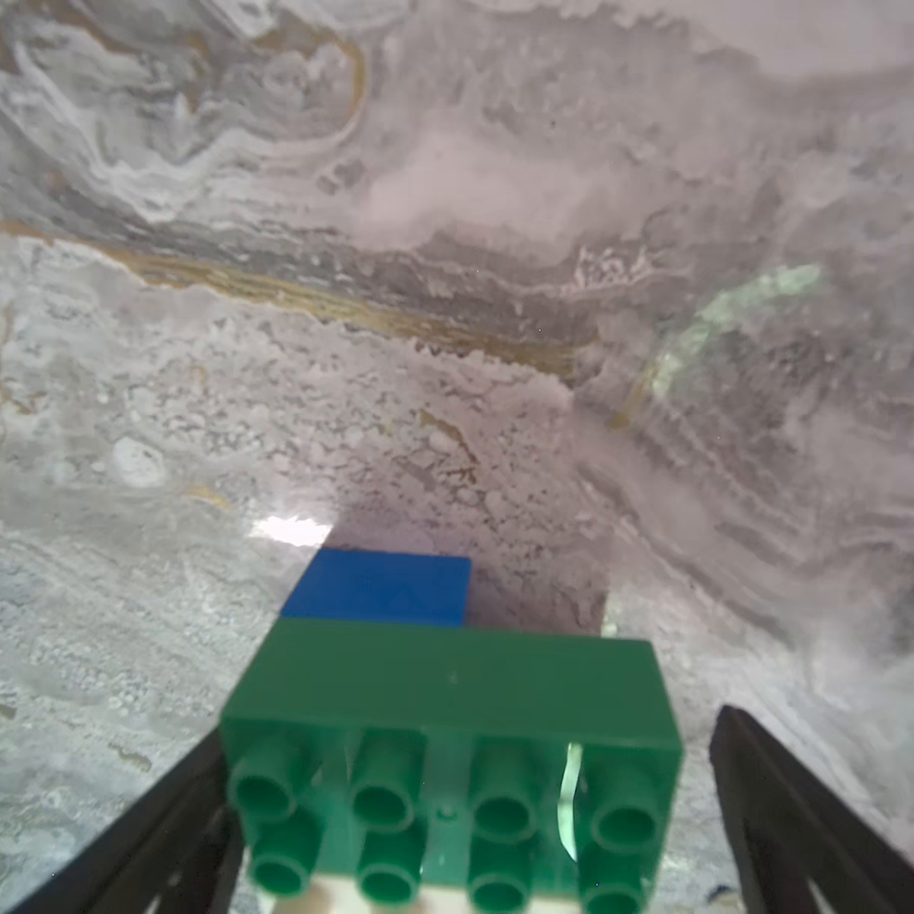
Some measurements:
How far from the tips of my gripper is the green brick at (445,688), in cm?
2.8 centimeters

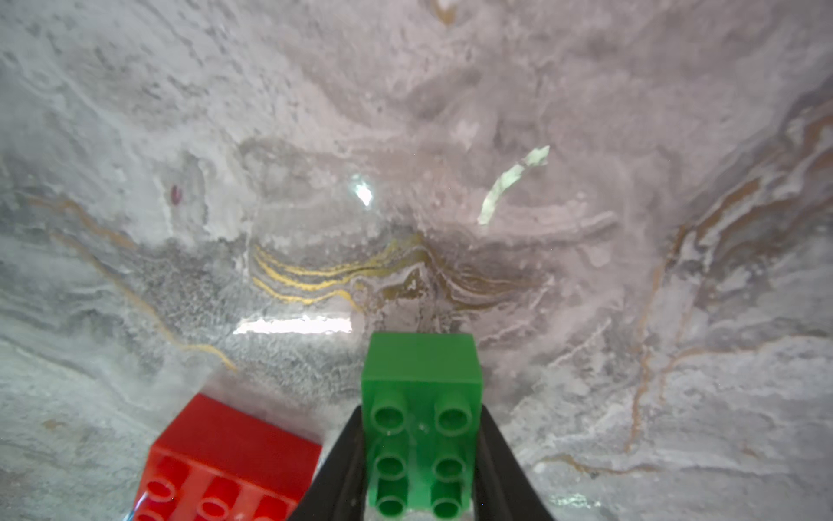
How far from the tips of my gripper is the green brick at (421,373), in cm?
3.1 centimeters

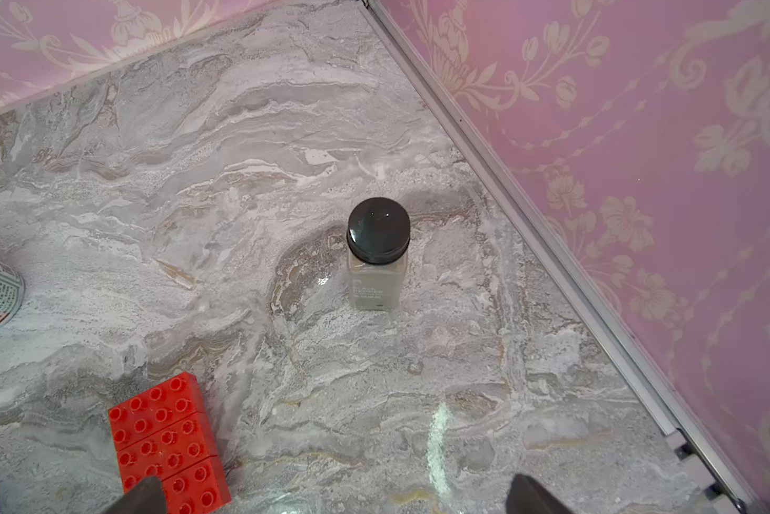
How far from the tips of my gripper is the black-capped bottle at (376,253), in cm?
15.7 centimeters

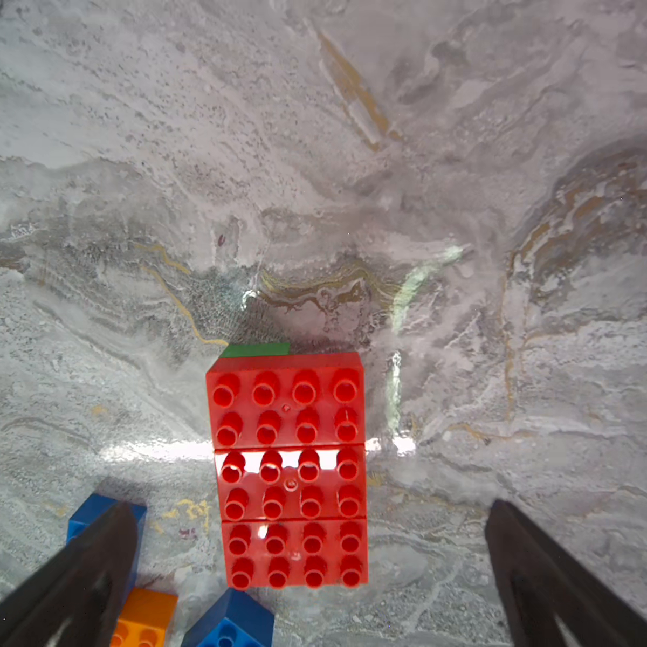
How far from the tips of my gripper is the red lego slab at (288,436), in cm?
5.6 centimeters

